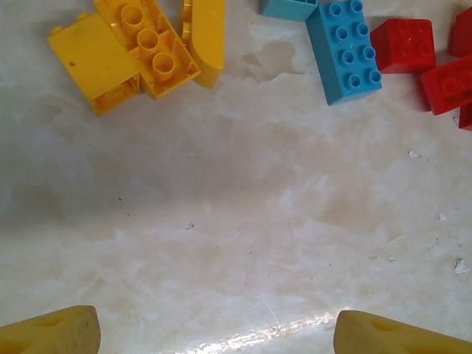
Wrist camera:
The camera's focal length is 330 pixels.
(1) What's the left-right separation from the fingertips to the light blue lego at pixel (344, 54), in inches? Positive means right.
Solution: +3.2
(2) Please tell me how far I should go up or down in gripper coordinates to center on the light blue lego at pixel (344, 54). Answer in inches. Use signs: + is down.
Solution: -2.6
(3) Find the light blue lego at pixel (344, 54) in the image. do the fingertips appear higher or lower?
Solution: lower
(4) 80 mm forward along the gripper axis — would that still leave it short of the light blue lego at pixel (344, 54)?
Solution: yep
